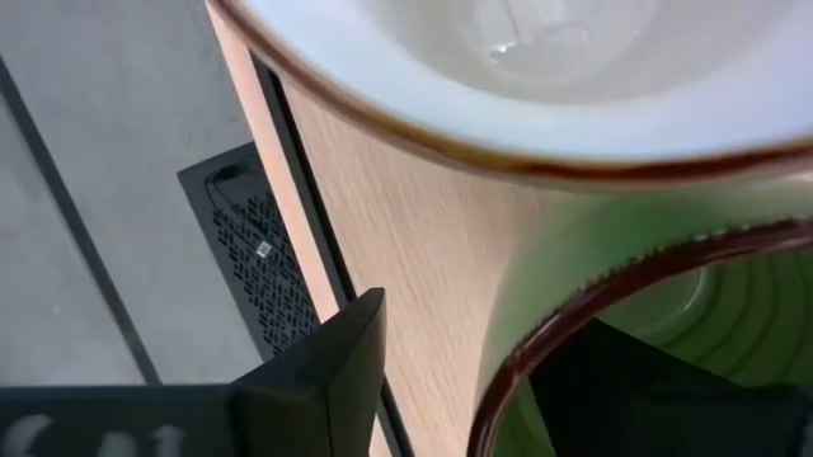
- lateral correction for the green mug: right
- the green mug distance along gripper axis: 1.5 in
